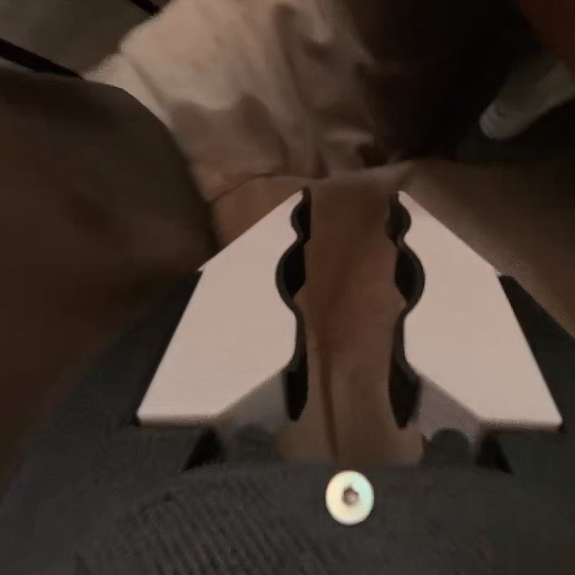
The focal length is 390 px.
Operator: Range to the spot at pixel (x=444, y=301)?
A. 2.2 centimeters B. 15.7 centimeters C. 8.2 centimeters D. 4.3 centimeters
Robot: C. 8.2 centimeters
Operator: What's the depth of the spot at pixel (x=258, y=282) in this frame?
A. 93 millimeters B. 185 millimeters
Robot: A. 93 millimeters
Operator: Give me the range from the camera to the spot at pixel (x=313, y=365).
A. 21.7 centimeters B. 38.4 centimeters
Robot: A. 21.7 centimeters
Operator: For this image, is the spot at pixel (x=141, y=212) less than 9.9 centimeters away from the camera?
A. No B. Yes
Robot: A. No
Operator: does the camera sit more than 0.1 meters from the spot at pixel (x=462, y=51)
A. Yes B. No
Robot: A. Yes
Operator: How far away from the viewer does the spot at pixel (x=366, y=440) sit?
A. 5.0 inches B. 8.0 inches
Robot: B. 8.0 inches
